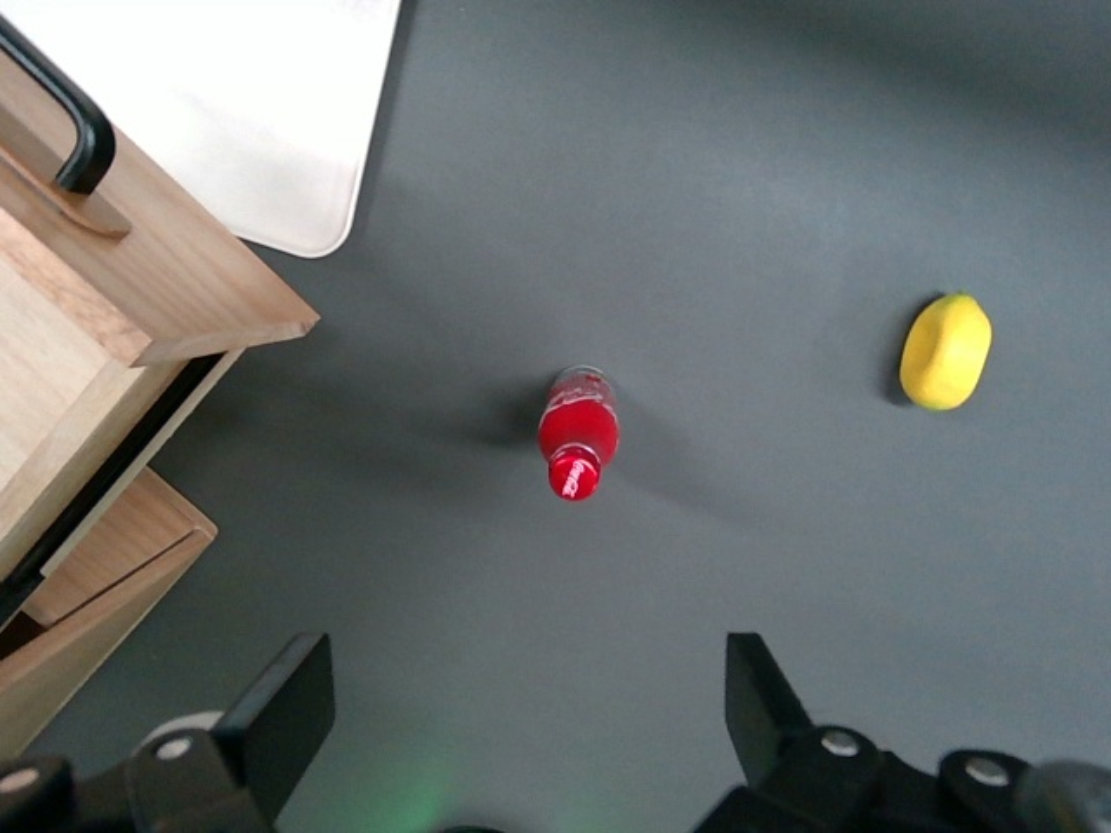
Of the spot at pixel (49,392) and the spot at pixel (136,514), the spot at pixel (49,392) is higher.
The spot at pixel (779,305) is 0 mm above the tabletop.
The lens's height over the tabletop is 534 mm.
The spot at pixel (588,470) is 189 mm above the tabletop.
